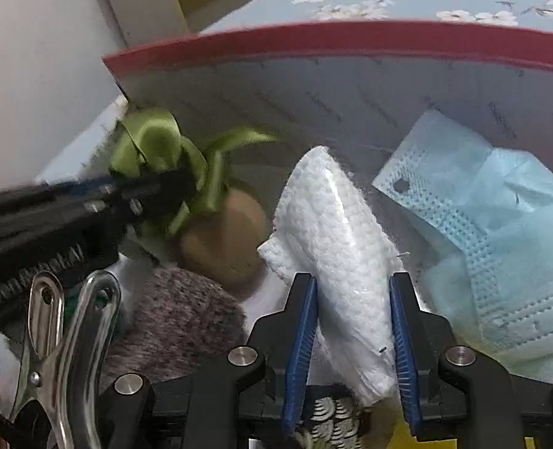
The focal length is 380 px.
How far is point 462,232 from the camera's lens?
0.115 metres

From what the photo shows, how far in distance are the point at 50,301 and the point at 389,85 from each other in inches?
5.54

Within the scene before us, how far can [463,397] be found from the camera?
65 millimetres

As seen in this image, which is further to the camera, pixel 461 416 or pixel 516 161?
pixel 516 161

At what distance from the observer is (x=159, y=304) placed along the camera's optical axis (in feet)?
0.421

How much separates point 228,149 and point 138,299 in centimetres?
7.3

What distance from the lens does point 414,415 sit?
6.6 cm

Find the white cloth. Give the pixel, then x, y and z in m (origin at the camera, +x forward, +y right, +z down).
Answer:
[349,261], at (0.112, 0.022, 0.011)

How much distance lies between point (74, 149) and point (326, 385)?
0.358 m

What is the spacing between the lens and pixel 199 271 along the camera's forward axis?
0.163 m

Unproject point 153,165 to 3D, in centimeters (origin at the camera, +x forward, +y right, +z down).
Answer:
(16.3, -5.6, -2.5)

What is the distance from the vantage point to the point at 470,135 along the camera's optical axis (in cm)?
12.5

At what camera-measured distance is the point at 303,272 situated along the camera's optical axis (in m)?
0.127

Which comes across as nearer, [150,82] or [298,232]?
[298,232]

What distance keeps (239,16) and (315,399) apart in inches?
21.35

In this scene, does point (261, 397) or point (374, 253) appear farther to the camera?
point (374, 253)

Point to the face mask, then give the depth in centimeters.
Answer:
(540, 242), 8.5 centimeters

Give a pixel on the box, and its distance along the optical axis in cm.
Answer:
(386, 45), 12.5 cm

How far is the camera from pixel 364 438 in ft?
0.369

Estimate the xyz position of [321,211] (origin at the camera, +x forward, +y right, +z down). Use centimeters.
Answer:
(11.9, 1.4, -0.4)
